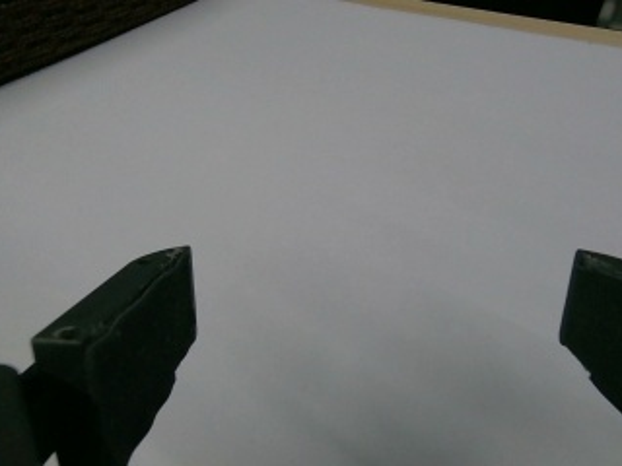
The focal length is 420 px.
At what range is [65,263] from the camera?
22.2cm

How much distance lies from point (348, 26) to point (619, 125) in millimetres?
252

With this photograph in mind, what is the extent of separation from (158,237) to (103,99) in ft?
0.585

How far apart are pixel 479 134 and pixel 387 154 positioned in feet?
0.200

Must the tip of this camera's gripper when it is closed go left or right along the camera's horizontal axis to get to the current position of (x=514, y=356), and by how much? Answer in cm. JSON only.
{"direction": "right", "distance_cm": 6.4}

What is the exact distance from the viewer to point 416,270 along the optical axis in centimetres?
19.5

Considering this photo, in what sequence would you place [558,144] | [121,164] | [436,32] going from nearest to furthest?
[558,144], [121,164], [436,32]

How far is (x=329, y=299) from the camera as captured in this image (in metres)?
0.189

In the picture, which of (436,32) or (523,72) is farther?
(436,32)

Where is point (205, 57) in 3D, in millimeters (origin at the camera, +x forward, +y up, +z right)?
(380, 156, -94)

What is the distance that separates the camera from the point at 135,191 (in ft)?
0.843

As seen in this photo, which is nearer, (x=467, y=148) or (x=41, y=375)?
(x=41, y=375)

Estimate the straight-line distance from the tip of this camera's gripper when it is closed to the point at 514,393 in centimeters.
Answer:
8.8

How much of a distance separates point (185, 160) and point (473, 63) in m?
0.233

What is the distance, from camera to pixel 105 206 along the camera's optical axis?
24.9 cm

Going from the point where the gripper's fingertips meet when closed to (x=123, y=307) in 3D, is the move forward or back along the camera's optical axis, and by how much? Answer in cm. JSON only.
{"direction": "back", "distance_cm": 4.4}

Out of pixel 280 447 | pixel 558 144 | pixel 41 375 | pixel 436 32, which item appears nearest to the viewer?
pixel 41 375

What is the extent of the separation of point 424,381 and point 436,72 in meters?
0.250

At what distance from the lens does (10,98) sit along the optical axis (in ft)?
1.180

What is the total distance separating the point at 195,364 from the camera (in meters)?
0.174

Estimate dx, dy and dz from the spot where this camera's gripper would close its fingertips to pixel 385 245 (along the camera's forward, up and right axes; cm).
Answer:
(9.6, 0.0, 2.2)

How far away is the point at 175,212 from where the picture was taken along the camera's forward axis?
0.785 ft

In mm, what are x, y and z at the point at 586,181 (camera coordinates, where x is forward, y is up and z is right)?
(222, 28, 151)

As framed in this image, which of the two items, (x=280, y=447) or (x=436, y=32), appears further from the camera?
(x=436, y=32)

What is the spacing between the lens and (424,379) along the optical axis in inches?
6.25

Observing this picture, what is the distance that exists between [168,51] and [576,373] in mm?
402

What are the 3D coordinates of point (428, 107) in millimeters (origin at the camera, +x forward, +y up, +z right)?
(288, 87, 82)
